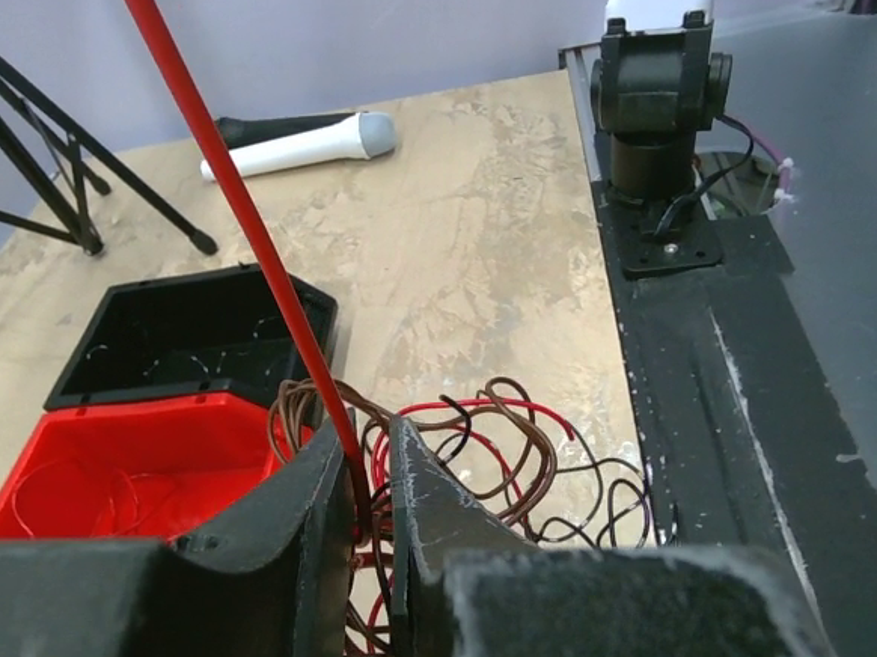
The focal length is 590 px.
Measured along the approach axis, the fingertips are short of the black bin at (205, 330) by 25 centimeters.
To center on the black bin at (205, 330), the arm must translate left.
